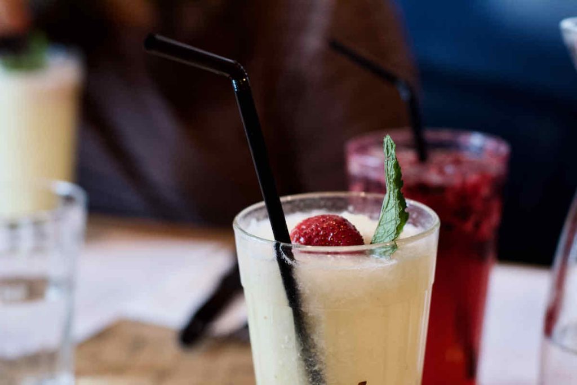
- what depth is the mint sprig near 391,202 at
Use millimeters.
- 429 millimeters
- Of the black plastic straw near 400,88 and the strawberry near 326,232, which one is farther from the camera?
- the black plastic straw
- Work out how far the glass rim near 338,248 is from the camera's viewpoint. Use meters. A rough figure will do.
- 0.41 meters
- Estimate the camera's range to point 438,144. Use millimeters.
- 633 millimeters
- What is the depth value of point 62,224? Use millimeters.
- 612 millimeters
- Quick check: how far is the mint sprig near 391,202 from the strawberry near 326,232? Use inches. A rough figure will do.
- 1 inch
